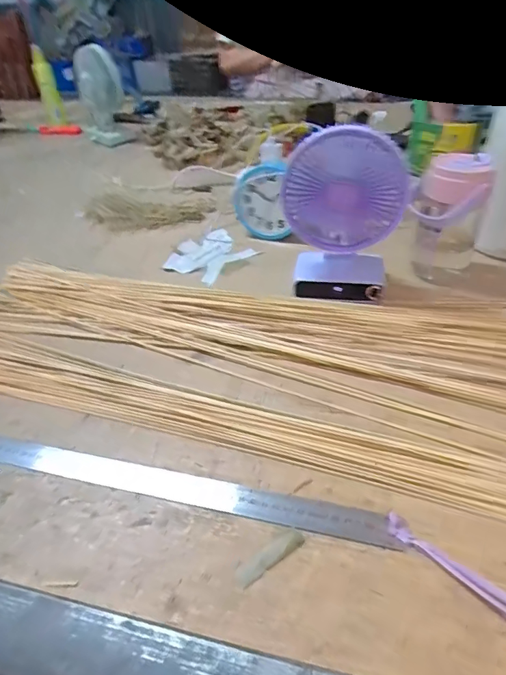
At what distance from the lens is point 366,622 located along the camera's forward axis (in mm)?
325

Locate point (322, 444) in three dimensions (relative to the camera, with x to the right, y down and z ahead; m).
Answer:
(0.070, 0.109, 0.459)

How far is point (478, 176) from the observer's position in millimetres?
563

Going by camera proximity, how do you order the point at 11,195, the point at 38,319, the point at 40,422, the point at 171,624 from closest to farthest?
the point at 171,624, the point at 40,422, the point at 38,319, the point at 11,195

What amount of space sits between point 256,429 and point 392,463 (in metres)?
0.137

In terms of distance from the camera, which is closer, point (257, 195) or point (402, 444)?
point (402, 444)

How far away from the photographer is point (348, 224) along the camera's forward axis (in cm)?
58.3

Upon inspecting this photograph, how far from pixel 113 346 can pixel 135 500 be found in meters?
0.197

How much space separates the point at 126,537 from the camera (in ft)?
1.274

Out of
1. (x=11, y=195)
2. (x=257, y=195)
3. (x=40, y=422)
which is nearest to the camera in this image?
(x=40, y=422)

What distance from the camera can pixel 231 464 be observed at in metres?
0.437

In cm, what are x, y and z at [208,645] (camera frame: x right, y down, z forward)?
(-3.1, 21.9, 32.2)

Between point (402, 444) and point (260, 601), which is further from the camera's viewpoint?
point (402, 444)

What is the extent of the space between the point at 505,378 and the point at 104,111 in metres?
1.246

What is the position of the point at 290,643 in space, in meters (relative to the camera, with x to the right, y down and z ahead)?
(0.026, 0.215, 0.319)

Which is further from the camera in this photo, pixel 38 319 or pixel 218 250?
pixel 218 250

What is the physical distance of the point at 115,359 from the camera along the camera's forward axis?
0.543 m

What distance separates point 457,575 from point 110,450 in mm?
333

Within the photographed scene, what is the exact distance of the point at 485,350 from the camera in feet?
1.722

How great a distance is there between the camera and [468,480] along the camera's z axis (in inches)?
16.42

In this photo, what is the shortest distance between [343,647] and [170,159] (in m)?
1.011

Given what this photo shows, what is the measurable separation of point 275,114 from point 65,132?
0.643 metres

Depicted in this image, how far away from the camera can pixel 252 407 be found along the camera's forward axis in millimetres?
488
